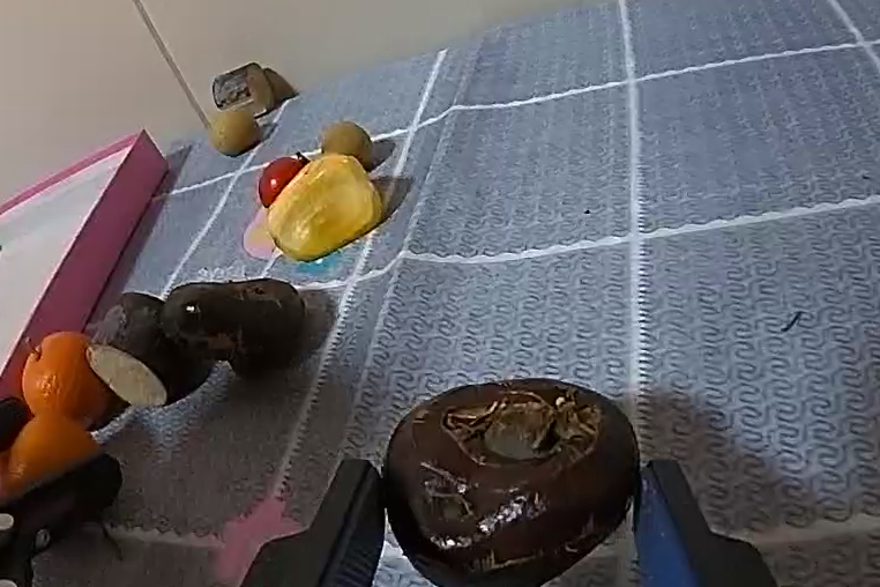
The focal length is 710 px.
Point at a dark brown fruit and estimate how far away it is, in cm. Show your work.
Location: (506, 478)
Edges: (387, 502), (638, 472)
Apparent span = sqrt((638 - 387)^2 + (502 - 472)^2) = 253 px
True span ≈ 4.2 cm
Depth = focal length * true span / apparent span = 710 * 4.2 / 253 = 11.8 cm
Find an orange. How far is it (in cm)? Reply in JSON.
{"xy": [50, 441], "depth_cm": 19.7}
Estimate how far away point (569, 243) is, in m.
0.234
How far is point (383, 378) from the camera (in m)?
0.215
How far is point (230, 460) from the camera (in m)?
0.211
